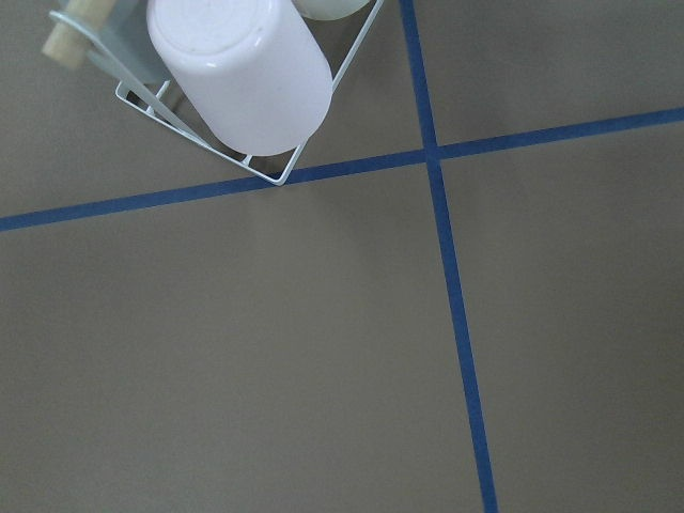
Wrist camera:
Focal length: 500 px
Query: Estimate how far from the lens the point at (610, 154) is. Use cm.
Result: 35.7 centimeters
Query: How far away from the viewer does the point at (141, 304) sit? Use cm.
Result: 36.2 centimeters
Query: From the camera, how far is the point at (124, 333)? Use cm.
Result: 36.2 centimeters
